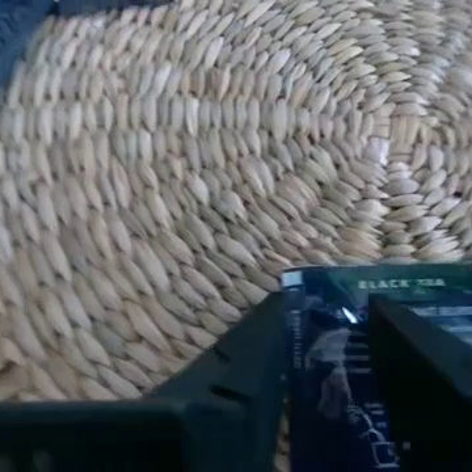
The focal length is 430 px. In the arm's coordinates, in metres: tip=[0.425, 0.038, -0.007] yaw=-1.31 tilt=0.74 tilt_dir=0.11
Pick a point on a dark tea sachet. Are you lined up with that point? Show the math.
Dark tea sachet: pixel (468, 327)
Going straight down, the gripper lands at: (333, 310)
Gap right in the image ~ 0.027 m
Gap up in the image ~ -0.006 m
Image right, in the arm's axes = (cos(yaw), sin(yaw)) = (cos(-1.31), sin(-1.31)) = (0.258, -0.966)
Image up, in the arm's axes = (-sin(yaw), cos(yaw)) = (0.966, 0.258)
Move = gap right * image right + gap up * image up = 0.027 * (0.258, -0.966) + (-0.006) * (0.966, 0.258) = (0.001, -0.028) m
New position = tip + move = (0.425, 0.038) + (0.001, -0.028) = (0.426, 0.010) m
Distance to move = sqrt(0.001**2 + (-0.028)**2) = 0.028 m
Lined up (within 0.02 m)? 0.028 >= 0.02, so no
